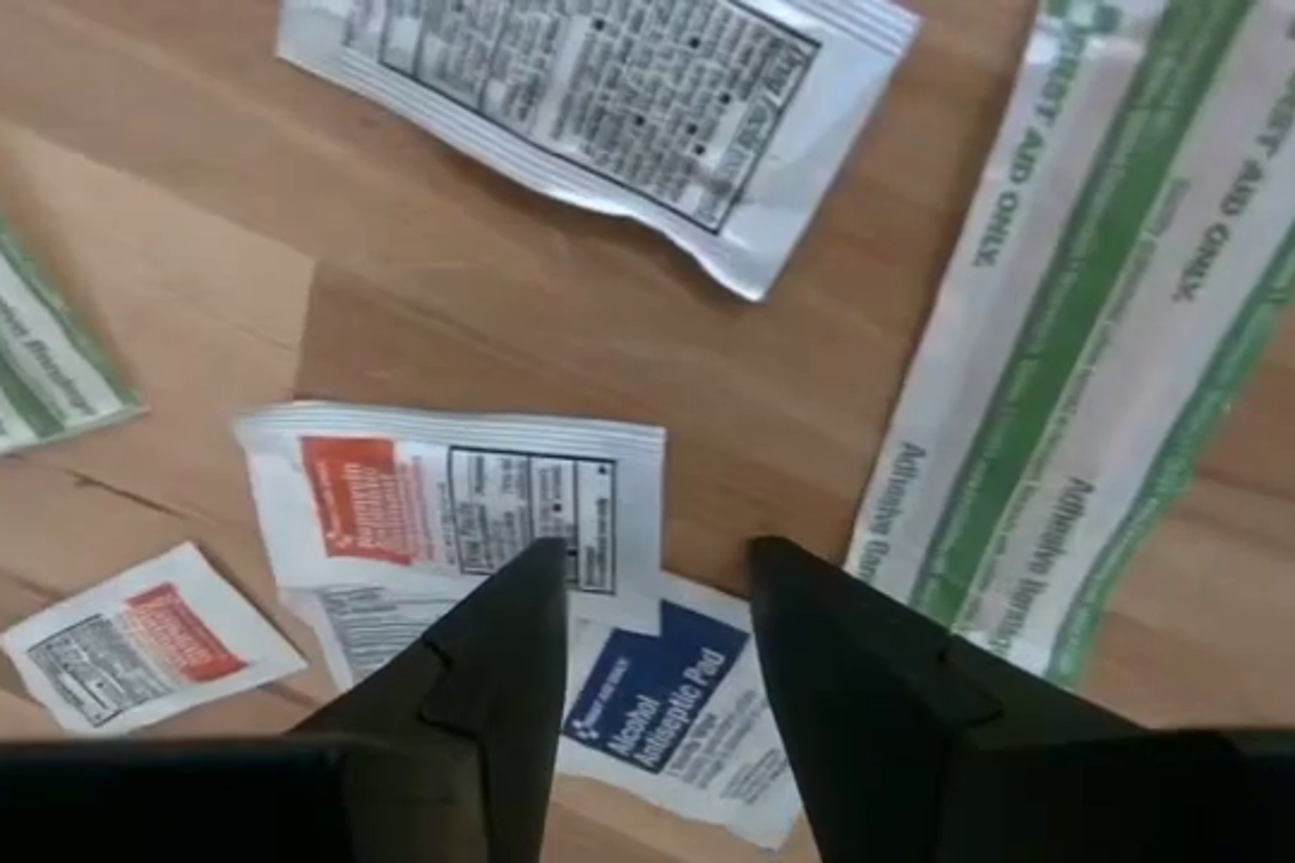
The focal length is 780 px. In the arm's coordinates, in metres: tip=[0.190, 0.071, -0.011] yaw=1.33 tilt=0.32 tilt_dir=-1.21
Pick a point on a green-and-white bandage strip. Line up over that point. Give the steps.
Green-and-white bandage strip: at (1166, 190)
Where the gripper would land: (676, 542)
Gap right in the picture ≈ 0.047 m
Gap up in the picture ≈ 0.053 m
Picture right, in the arm's axes = (cos(yaw), sin(yaw)) = (cos(1.33), sin(1.33)) = (0.238, 0.971)
Picture up, in the arm's axes = (-sin(yaw), cos(yaw)) = (-0.971, 0.238)
Move = gap right × picture right + gap up × picture up = 0.047 × (0.238, 0.971) + 0.053 × (-0.971, 0.238) = (-0.040, 0.058) m
New position = tip + move = (0.190, 0.071) + (-0.040, 0.058) = (0.150, 0.129) m
Distance to move = √((-0.040)² + 0.058²) = 0.070 m
Lined up already (within 0.02 m)? 0.070 ≥ 0.02, so no
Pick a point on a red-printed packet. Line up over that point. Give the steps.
Red-printed packet: at (404, 495)
Where the gripper would land: (676, 542)
Gap right in the picture ≈ -0.042 m
Gap up in the picture ≈ 0.003 m
Picture right, in the arm's axes = (cos(yaw), sin(yaw)) = (cos(1.33), sin(1.33)) = (0.238, 0.971)
Picture up, in the arm's axes = (-sin(yaw), cos(yaw)) = (-0.971, 0.238)
Move = gap right × picture right + gap up × picture up = -0.042 × (0.238, 0.971) + 0.003 × (-0.971, 0.238) = (-0.013, -0.040) m
New position = tip + move = (0.190, 0.071) + (-0.013, -0.040) = (0.177, 0.031) m
Distance to move = √((-0.013)² + (-0.040)²) = 0.042 m
Lined up already (within 0.02 m)? 0.042 ≥ 0.02, so no
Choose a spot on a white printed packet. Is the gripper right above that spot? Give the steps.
White printed packet: at (154, 646)
Where the gripper would land: (676, 542)
Gap right in the picture ≈ -0.103 m
Gap up in the picture ≈ -0.044 m
Picture right, in the arm's axes = (cos(yaw), sin(yaw)) = (cos(1.33), sin(1.33)) = (0.238, 0.971)
Picture up, in the arm's axes = (-sin(yaw), cos(yaw)) = (-0.971, 0.238)
Move = gap right × picture right + gap up × picture up = -0.103 × (0.238, 0.971) + (-0.044) × (-0.971, 0.238) = (0.018, -0.110) m
New position = tip + move = (0.190, 0.071) + (0.018, -0.110) = (0.208, -0.039) m
Distance to move = √(0.018² + (-0.110)²) = 0.111 m
Lined up (within 0.02 m)? 0.111 ≥ 0.02, so no
